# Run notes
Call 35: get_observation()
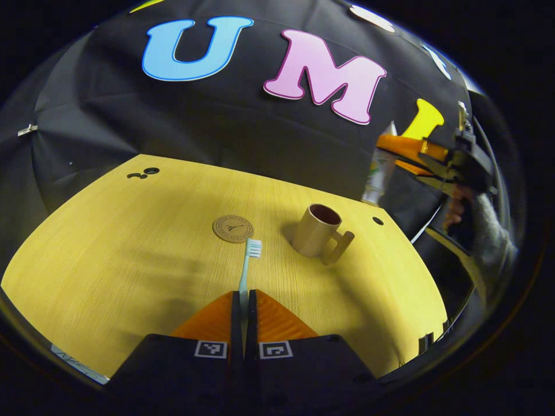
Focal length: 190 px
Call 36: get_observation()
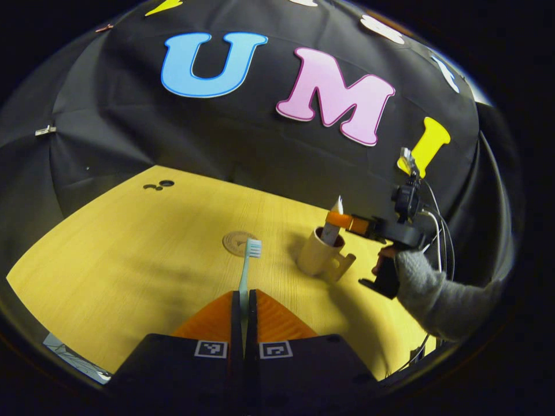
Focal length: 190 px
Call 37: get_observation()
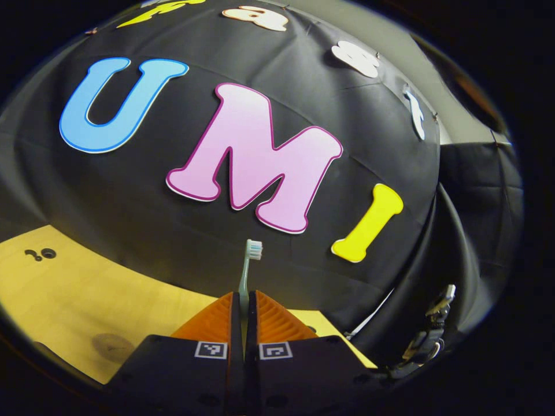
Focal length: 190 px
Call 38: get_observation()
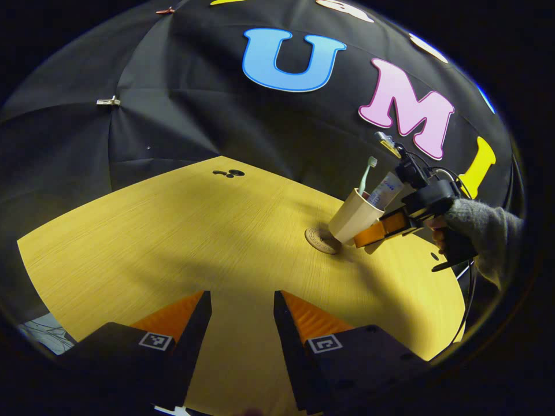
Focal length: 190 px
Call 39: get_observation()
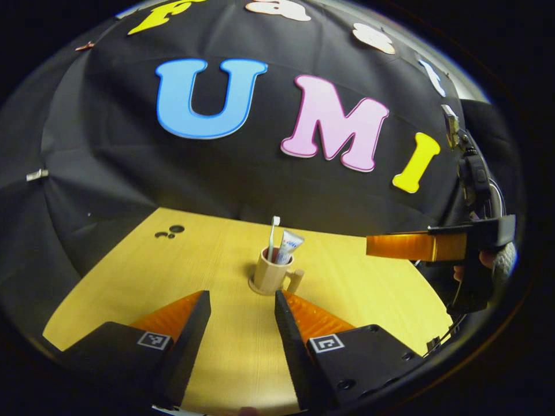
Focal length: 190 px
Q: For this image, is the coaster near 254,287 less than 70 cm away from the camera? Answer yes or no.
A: Yes.
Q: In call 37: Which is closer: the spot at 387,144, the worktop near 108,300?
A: It's the worktop near 108,300.
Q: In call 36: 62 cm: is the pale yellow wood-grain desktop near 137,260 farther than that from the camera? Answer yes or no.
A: No.
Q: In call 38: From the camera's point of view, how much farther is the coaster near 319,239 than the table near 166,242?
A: 15.1 cm more distance.
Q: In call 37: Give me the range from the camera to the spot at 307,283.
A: Around 57.5 cm.
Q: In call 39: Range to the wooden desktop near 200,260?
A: Roughly 45.6 cm.
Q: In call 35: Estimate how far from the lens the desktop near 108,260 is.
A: It's roughly 20.9 cm from the lens.
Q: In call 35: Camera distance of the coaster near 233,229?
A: About 40.1 cm.
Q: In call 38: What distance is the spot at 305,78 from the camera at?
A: Approximately 43.7 cm.
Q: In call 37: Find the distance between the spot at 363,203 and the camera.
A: It's 53.3 cm away.
